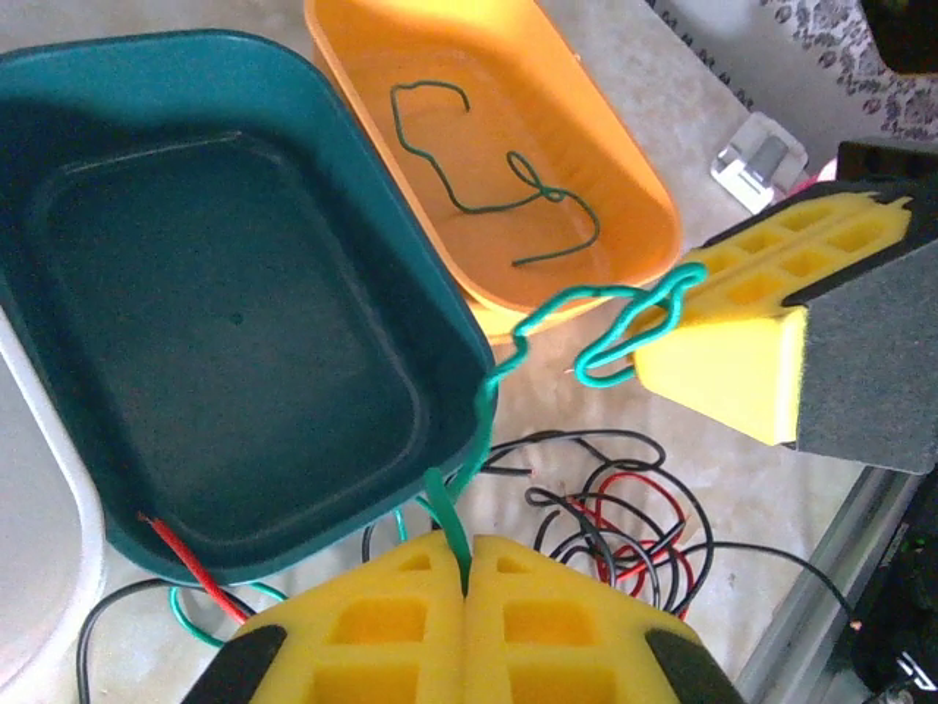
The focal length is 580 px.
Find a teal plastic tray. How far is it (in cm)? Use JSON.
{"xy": [245, 329], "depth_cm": 28.9}
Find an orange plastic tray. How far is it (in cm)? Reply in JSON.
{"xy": [538, 106], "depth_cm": 40.1}
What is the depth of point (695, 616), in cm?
31.0
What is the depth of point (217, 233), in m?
0.305
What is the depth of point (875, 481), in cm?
39.7
